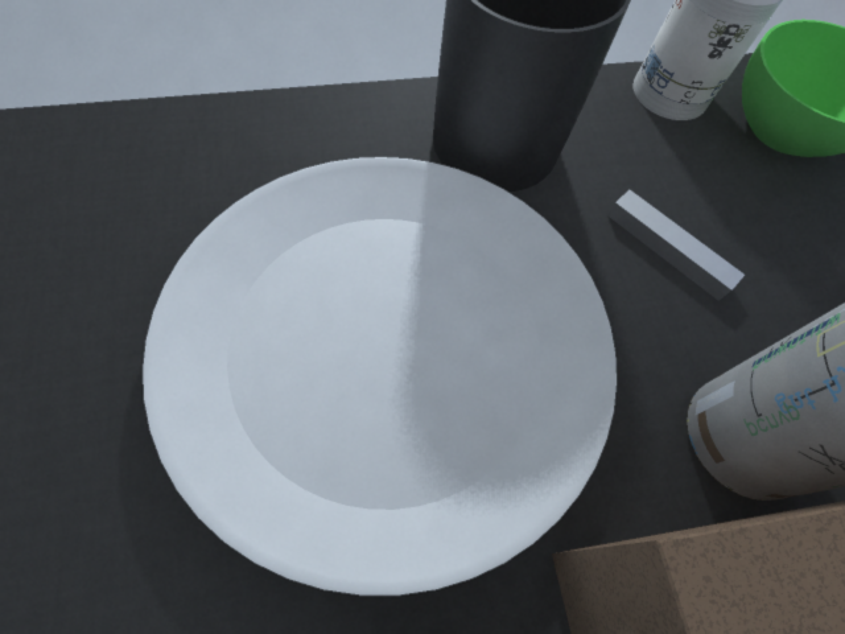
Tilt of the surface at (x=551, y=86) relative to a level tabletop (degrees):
90
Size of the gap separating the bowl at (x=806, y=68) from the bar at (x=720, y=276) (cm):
10.8
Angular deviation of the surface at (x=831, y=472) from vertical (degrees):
0
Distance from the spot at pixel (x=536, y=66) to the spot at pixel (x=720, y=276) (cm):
16.8
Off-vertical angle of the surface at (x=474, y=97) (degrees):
1
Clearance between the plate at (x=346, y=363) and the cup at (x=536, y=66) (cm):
1.0
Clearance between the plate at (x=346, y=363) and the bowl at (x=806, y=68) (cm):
18.1
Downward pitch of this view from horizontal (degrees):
63
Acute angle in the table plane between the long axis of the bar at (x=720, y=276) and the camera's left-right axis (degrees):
46
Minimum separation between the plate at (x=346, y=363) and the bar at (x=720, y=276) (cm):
5.5
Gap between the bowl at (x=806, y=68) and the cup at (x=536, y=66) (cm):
12.8
